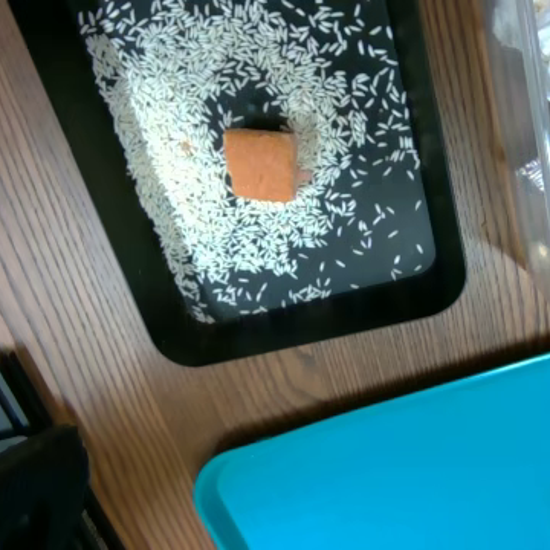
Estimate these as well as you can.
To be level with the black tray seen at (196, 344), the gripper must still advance 19.2 centimetres.
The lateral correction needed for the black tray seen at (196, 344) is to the left.
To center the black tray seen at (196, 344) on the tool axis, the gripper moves 8.0 centimetres left and 10.5 centimetres down.
